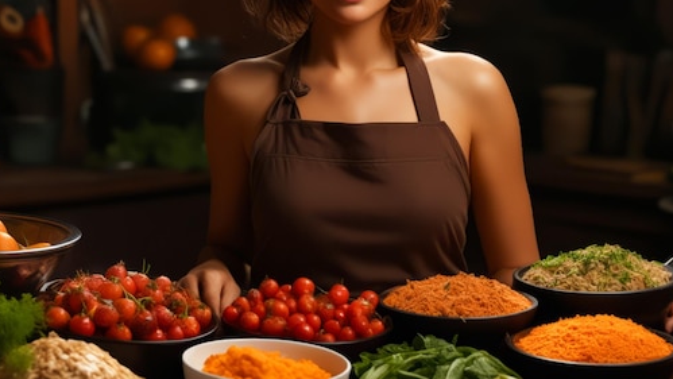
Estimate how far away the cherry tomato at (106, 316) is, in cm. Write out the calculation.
Edge pixels: (92, 316), (120, 316)
Real size ≈ 3.8 cm
Apparent size = 120 - 92 = 28 px
Focal length ≈ 1450 px
Distance from the camera = focal length × real size / apparent size = 1450 × 3.8 / 28 = 196.8 cm
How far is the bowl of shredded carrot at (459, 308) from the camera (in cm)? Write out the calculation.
Edge pixels: (383, 307), (537, 301)
Real size ≈ 22.7 cm
Apparent size = √((537 - 383)² + (307 - 301)²) = 154 px
Distance from the camera = focal length × real size / apparent size = 1450 × 22.7 / 154 = 213.7 cm
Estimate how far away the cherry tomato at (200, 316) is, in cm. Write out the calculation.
Edge pixels: (194, 305), (209, 327)
Real size ≈ 3.8 cm
Apparent size = √((209 - 194)² + (327 - 305)²) = 27 px
Distance from the camera = focal length × real size / apparent size = 1450 × 3.8 / 27 = 204.1 cm
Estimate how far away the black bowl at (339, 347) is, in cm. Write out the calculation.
Edge pixels: (219, 336), (392, 329)
Real size ≈ 24.6 cm
Apparent size = √((392 - 219)² + (336 - 329)²) = 173 px
Distance from the camera = focal length × real size / apparent size = 1450 × 24.6 / 173 = 206.2 cm
